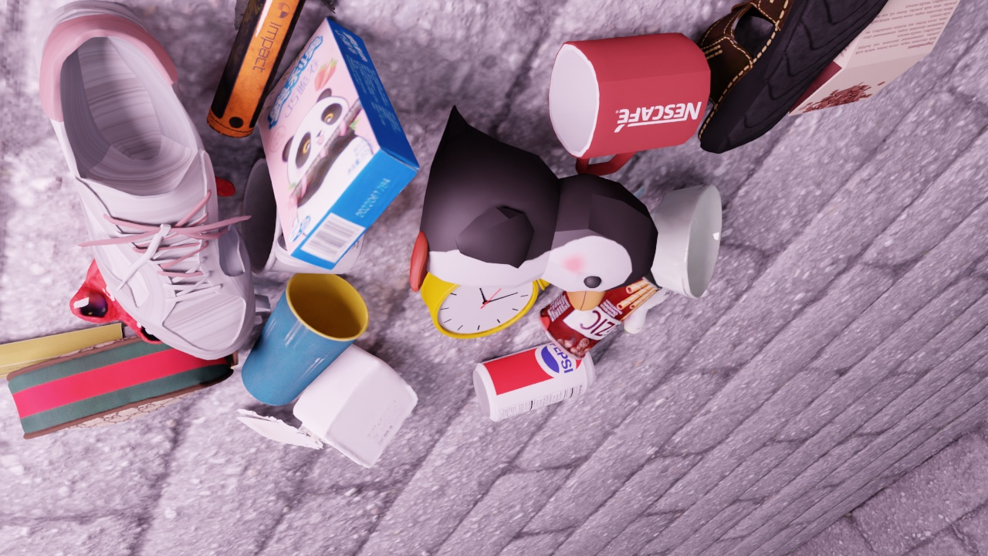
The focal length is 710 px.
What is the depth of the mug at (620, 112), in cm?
56.9
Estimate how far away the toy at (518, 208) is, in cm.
55.4
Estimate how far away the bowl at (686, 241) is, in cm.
72.8
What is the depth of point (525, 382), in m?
0.805
